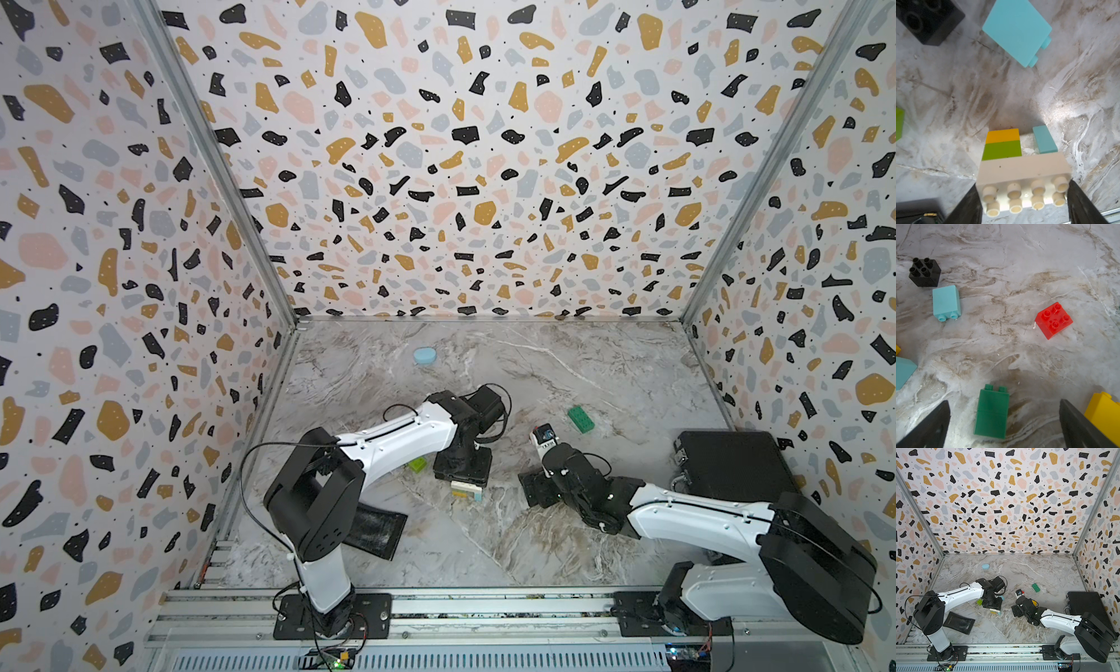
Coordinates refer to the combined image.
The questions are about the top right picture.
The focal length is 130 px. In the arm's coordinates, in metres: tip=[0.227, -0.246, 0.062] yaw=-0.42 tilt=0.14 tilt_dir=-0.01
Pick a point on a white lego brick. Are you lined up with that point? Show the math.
White lego brick: pixel (1023, 170)
Going straight down, the gripper lands at: (1025, 187)
Gap right in the image ≈ -0.001 m
Gap up in the image ≈ 0.018 m
Image right, in the arm's axes = (cos(yaw), sin(yaw)) = (cos(-0.42), sin(-0.42)) = (0.913, -0.408)
Image up, in the arm's axes = (-sin(yaw), cos(yaw)) = (0.408, 0.913)
Move = gap right × image right + gap up × image up = -0.001 × (0.913, -0.408) + 0.018 × (0.408, 0.913) = (0.006, 0.017) m
Goal = tip + move = (0.227, -0.246) + (0.006, 0.017) = (0.233, -0.229) m
Length of the move = √(0.006² + 0.017²) = 0.018 m
Lined up (within 0.02 m)? 0.018 < 0.02, so yes
